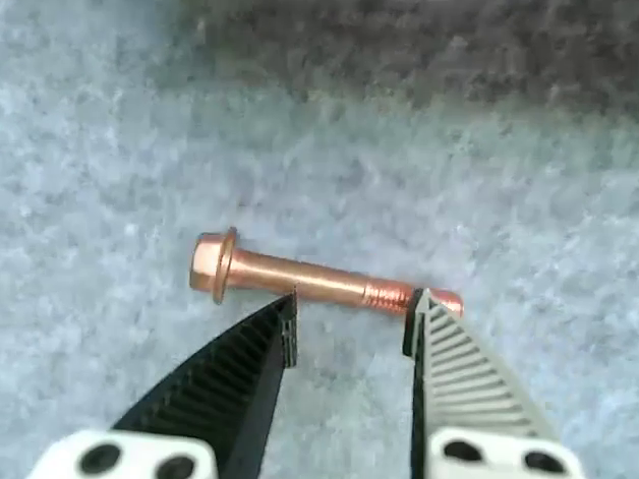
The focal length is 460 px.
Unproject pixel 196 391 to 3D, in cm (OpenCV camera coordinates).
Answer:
(-2.4, 2.9, 9.0)

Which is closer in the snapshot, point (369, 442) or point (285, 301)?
point (285, 301)

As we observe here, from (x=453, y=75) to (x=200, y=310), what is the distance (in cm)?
8.8

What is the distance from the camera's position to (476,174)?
0.109 metres

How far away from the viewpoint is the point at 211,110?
10.3 centimetres

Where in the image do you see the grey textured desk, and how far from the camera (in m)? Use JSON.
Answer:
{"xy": [521, 147], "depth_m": 0.104}

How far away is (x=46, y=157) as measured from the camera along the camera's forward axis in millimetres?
110

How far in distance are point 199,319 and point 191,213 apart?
33 mm

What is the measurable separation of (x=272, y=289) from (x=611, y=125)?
0.284ft

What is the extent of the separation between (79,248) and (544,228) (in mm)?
118

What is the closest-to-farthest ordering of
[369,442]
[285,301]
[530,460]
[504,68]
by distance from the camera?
[530,460] < [504,68] < [285,301] < [369,442]

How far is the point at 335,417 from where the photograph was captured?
14.8 cm

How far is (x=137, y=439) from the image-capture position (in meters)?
0.074

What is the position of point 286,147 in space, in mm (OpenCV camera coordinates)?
(-8, -21, 107)

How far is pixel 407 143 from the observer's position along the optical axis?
0.346 feet

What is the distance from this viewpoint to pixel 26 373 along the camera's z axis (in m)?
0.143

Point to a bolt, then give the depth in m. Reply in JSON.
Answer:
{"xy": [317, 280], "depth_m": 0.120}

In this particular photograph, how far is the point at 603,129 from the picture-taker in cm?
10.0

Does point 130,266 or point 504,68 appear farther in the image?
point 130,266
